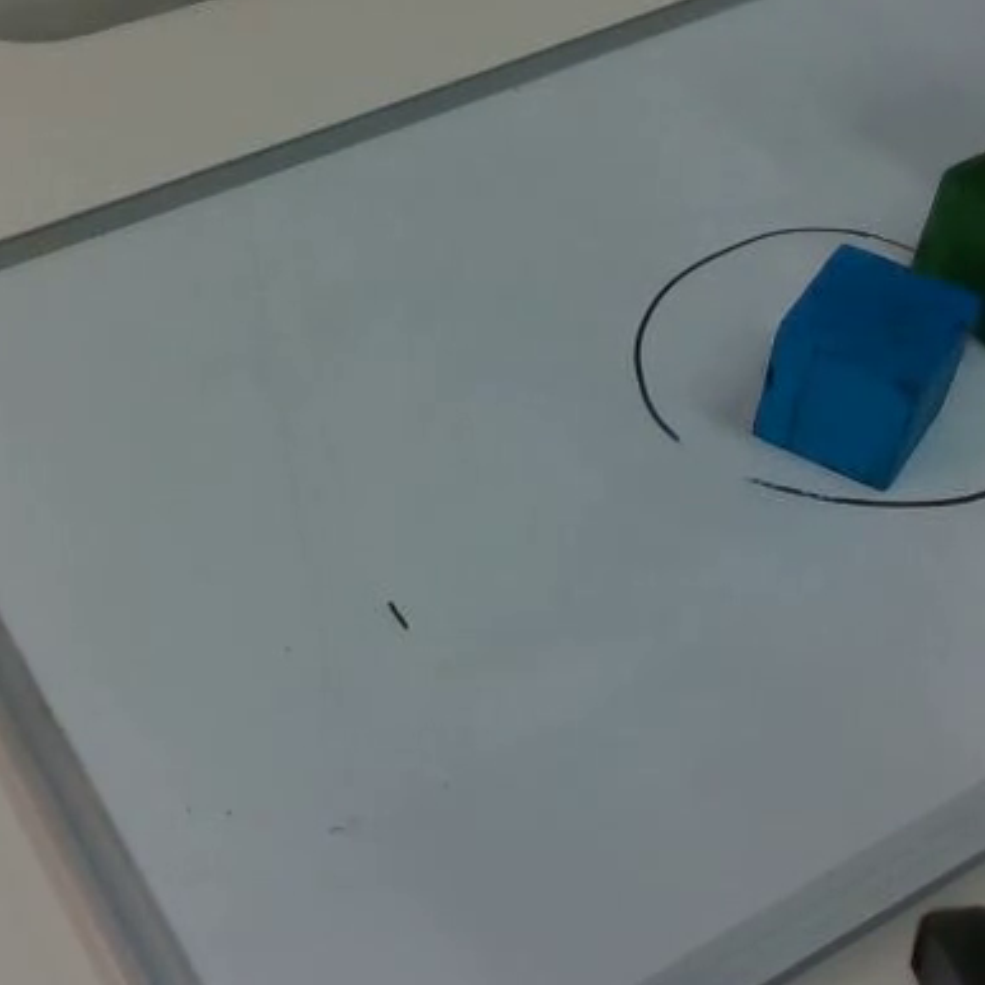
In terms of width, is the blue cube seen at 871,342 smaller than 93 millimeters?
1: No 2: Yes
2
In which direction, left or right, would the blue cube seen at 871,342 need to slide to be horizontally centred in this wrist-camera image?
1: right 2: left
2
